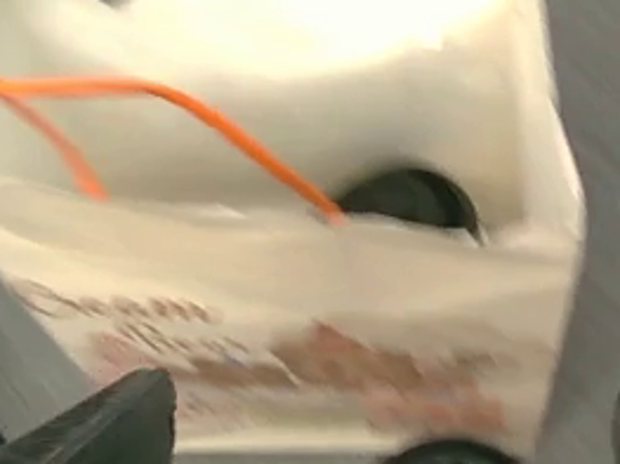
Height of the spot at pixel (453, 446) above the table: 115 millimeters
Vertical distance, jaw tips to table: 359 millimeters
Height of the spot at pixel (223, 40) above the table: 204 millimeters
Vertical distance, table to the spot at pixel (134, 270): 228 millimeters
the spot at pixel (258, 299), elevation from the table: 210 millimeters
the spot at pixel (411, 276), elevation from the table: 222 millimeters
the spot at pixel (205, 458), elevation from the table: 0 millimeters
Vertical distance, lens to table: 503 millimeters
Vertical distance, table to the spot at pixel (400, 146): 139 millimeters
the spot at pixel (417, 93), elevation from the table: 178 millimeters
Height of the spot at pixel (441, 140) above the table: 145 millimeters
